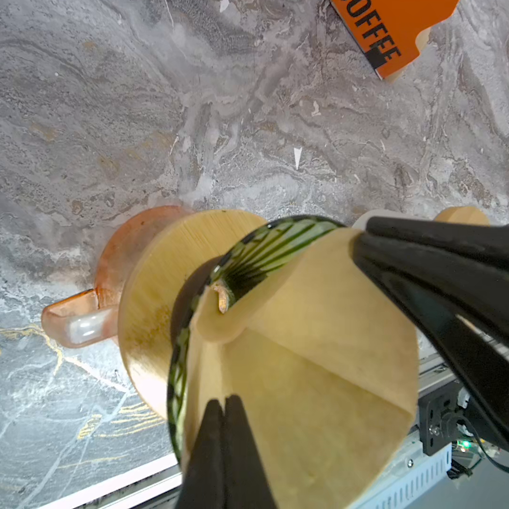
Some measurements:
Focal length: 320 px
The wood-collared pink carafe at x=77, y=323 lies roughly 8 centimetres from the fingertips.
